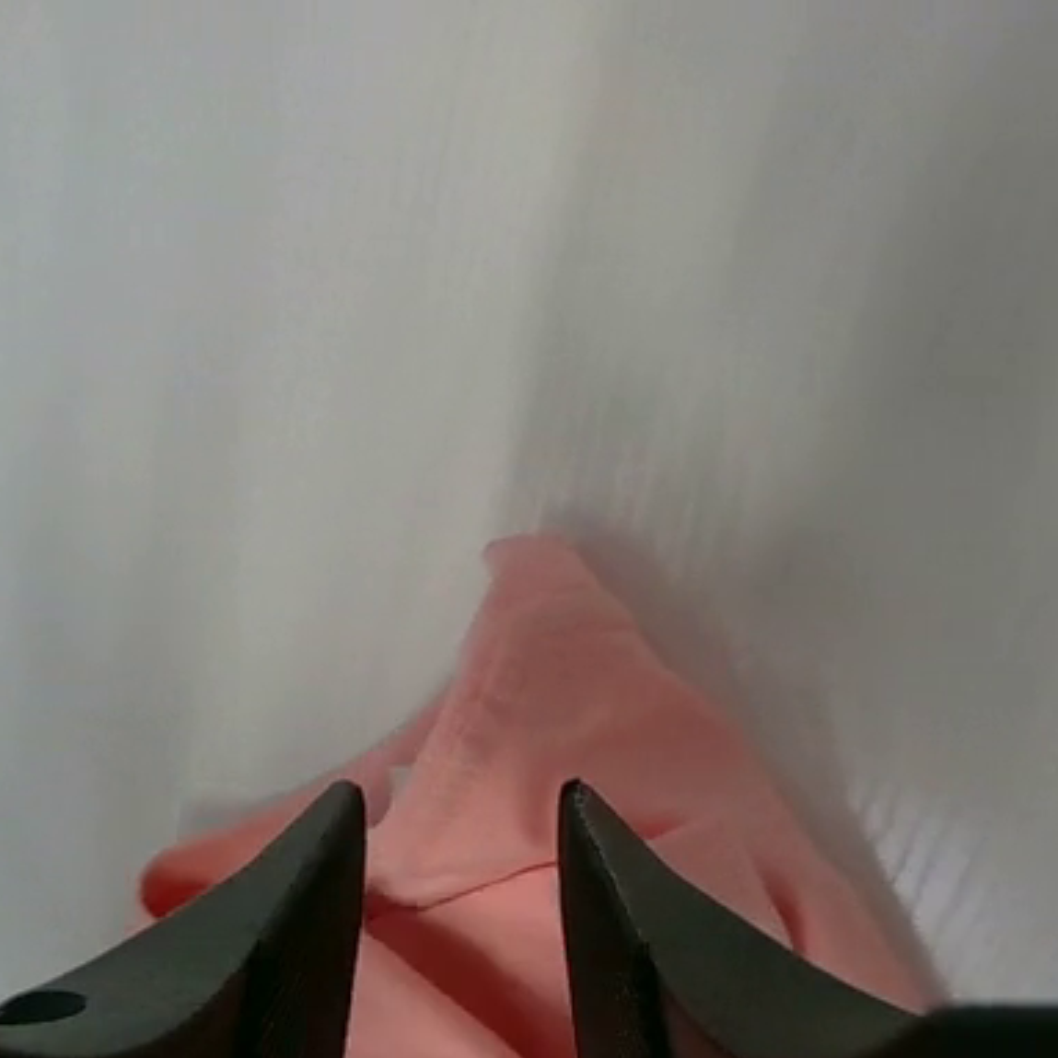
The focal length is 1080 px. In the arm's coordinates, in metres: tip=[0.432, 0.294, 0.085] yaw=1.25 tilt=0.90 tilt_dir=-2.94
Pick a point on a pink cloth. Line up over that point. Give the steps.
Pink cloth: pixel (446, 965)
Where the gripper would land: (603, 741)
Gap right in the picture: about -0.034 m
Gap up in the picture: about -0.049 m
Picture right, in the arm's axes = (cos(yaw), sin(yaw)) = (cos(1.25), sin(1.25)) = (0.315, 0.949)
Picture up, in the arm's axes = (-sin(yaw), cos(yaw)) = (-0.949, 0.315)
Move = gap right * picture right + gap up * picture up = -0.034 * (0.315, 0.949) + (-0.049) * (-0.949, 0.315) = (0.036, -0.048) m
New position = tip + move = (0.432, 0.294) + (0.036, -0.048) = (0.468, 0.246) m
Distance to move = sqrt(0.036^2 + (-0.048)^2) = 0.060 m
Already lined up (within 0.02 m)? 0.060 >= 0.02, so no
